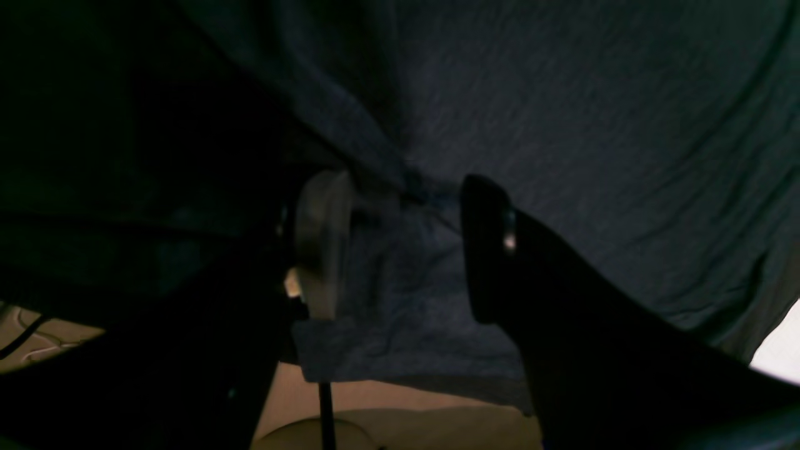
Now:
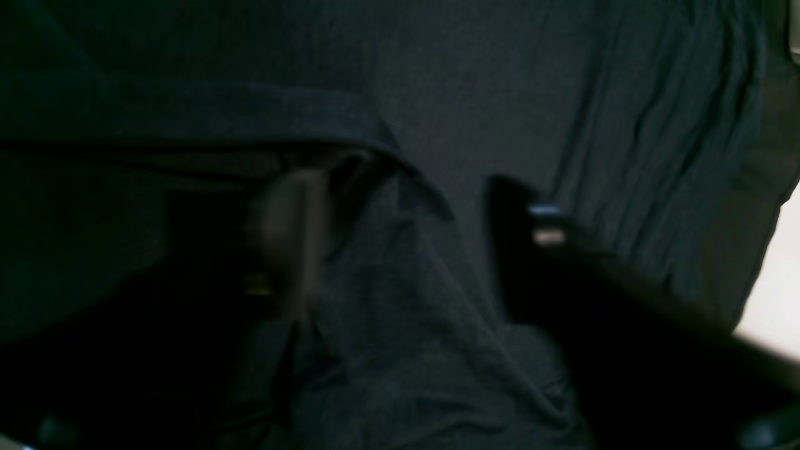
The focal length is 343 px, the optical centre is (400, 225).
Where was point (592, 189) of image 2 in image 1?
[764, 123]
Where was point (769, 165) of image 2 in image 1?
out of view
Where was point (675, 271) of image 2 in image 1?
[770, 255]
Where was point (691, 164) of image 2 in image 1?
out of view
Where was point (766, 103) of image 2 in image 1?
out of view
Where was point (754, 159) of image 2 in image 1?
out of view
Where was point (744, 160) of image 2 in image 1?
out of view
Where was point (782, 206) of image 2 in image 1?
out of view
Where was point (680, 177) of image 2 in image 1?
out of view
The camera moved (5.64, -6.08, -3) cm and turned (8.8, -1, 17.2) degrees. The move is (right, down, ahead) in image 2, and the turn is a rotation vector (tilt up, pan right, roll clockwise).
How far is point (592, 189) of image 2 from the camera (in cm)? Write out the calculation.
In image 1: (764, 123)
Lens distortion: small
With the camera's turn undone = (764, 123) rotated by (-8.8, 1, -17.2) degrees = (719, 78)
Disparity in x = 719 - 592 = 127 px
Pixels from centre = 719 - 400 = 319 px
Depth = (focal length · move right - pixels from centre · move ahead) / disparity = (343 · 5.64 - 319 · (-3)) / 127 = (1934.52 - (-957)) / 127 = 2891.52 / 127 = 22.8 cm
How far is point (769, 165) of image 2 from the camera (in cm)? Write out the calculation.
In image 1: out of view, so can't triangulate
Depth by eye ≈ 29.6 cm
